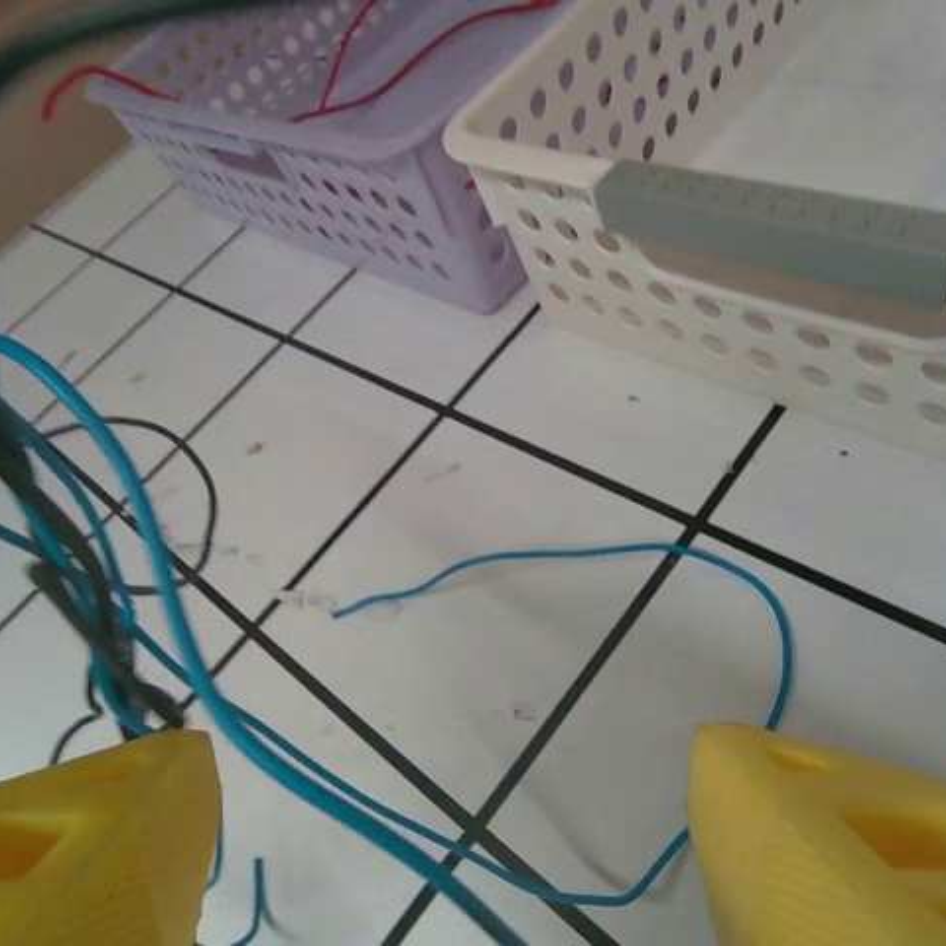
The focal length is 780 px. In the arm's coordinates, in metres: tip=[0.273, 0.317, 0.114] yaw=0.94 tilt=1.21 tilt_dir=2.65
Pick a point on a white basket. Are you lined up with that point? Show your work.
White basket: pixel (923, 103)
Spot straight below the gripper: (618, 937)
Gap right in the picture: about 0.153 m
Gap up in the picture: about 0.248 m
Picture right, in the arm's axes = (cos(yaw), sin(yaw)) = (cos(0.94), sin(0.94)) = (0.590, 0.808)
Picture up, in the arm's axes = (-sin(yaw), cos(yaw)) = (-0.808, 0.590)
Move = gap right * picture right + gap up * picture up = 0.153 * (0.590, 0.808) + 0.248 * (-0.808, 0.590) = (-0.110, 0.270) m
Target = tip + move = (0.273, 0.317) + (-0.110, 0.270) = (0.163, 0.587) m
Distance to move = sqrt((-0.110)^2 + 0.270^2) = 0.292 m
Lined up (within 0.02 m)? 0.292 >= 0.02, so no
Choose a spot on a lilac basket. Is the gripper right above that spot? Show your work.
Lilac basket: pixel (359, 186)
Spot straight below the gripper: (618, 937)
Gap right in the picture: about -0.042 m
Gap up in the picture: about 0.226 m
Picture right, in the arm's axes = (cos(yaw), sin(yaw)) = (cos(0.94), sin(0.94)) = (0.590, 0.808)
Picture up, in the arm's axes = (-sin(yaw), cos(yaw)) = (-0.808, 0.590)
Move = gap right * picture right + gap up * picture up = -0.042 * (0.590, 0.808) + 0.226 * (-0.808, 0.590) = (-0.207, 0.099) m
Target = tip + move = (0.273, 0.317) + (-0.207, 0.099) = (0.066, 0.416) m
Distance to move = sqrt((-0.207)^2 + 0.099^2) = 0.229 m
Lined up (within 0.02 m)? 0.229 >= 0.02, so no
